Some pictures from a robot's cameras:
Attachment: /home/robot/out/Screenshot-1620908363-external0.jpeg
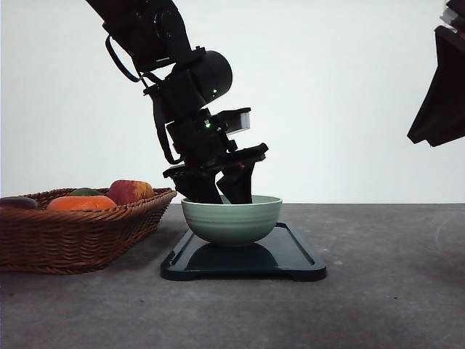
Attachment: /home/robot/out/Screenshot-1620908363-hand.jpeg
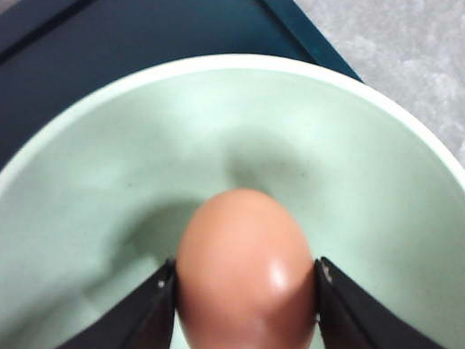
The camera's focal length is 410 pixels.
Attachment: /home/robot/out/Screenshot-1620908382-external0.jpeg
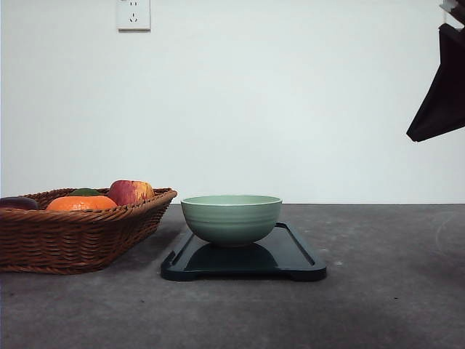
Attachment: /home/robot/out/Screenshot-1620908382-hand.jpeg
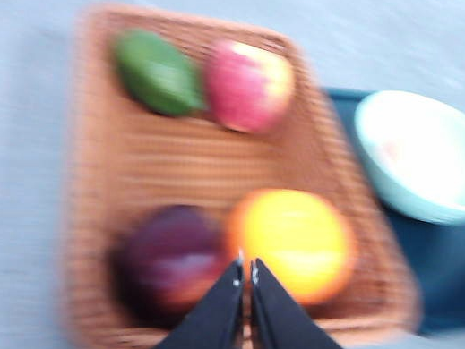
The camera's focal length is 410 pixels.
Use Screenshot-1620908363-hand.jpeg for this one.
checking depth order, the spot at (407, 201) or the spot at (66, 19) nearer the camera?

spot at (407, 201)

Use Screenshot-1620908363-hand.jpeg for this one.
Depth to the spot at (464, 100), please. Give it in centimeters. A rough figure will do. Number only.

18

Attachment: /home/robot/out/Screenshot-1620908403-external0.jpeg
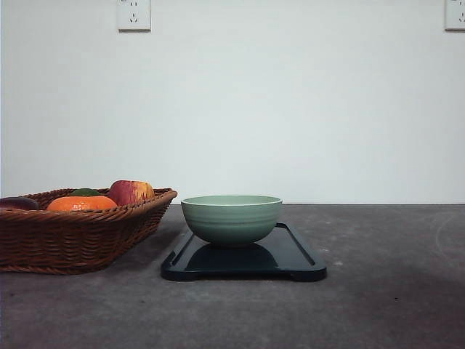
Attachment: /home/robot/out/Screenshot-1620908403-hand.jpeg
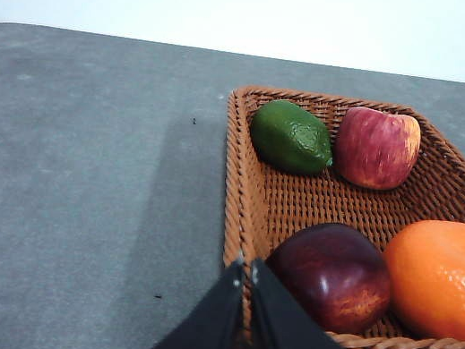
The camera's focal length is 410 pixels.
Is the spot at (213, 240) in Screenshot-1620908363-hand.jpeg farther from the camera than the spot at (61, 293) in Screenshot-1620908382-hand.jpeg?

No

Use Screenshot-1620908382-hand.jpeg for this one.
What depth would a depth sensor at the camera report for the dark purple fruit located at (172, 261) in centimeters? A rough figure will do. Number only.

22

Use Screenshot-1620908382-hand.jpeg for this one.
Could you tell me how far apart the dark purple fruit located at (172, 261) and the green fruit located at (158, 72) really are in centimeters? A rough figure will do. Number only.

17

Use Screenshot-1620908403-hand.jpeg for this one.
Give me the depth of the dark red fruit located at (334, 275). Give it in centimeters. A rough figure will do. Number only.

20

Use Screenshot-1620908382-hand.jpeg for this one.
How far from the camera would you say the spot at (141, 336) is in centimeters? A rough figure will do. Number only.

19

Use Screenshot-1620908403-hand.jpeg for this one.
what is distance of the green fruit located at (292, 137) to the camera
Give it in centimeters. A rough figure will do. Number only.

35

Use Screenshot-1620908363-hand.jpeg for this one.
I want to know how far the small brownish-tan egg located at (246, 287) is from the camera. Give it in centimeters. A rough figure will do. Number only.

11

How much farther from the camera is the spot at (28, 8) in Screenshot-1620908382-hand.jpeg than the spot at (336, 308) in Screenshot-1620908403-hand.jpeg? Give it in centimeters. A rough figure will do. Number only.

25

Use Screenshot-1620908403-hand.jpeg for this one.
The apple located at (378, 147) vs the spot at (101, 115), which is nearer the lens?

apple located at (378, 147)

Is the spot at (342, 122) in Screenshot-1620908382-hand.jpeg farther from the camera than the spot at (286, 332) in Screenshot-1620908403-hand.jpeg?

Yes

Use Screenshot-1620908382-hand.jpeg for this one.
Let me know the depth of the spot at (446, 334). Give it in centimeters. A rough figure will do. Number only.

30

